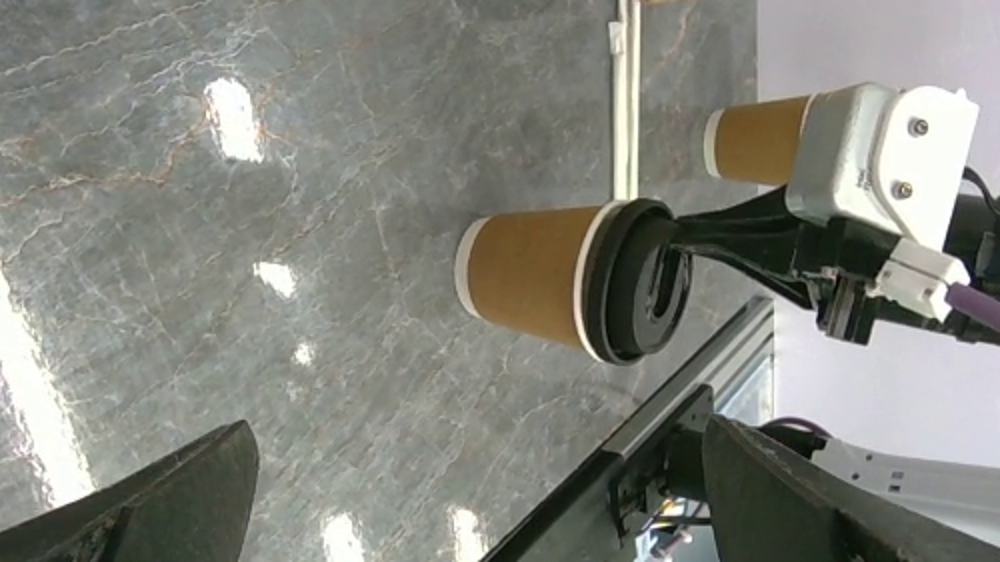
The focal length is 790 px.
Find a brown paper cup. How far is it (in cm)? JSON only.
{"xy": [751, 139], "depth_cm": 68.6}
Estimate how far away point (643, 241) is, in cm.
38.8
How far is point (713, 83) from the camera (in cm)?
71.8
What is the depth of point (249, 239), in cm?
34.3
